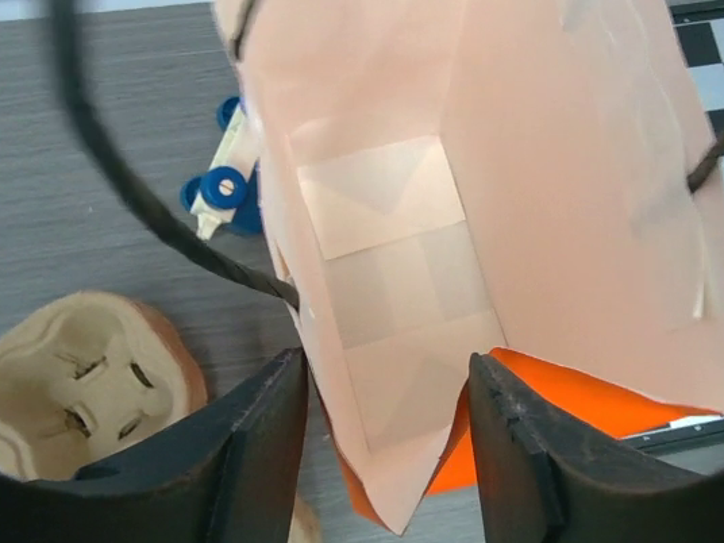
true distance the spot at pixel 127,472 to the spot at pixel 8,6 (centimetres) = 51.1
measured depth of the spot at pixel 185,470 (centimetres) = 7.4
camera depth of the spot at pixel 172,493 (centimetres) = 6.2
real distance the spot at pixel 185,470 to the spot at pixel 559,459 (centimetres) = 4.9
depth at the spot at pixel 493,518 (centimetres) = 11.0
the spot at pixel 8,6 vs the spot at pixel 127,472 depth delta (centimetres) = 39.1
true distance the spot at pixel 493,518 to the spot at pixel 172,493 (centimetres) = 7.1
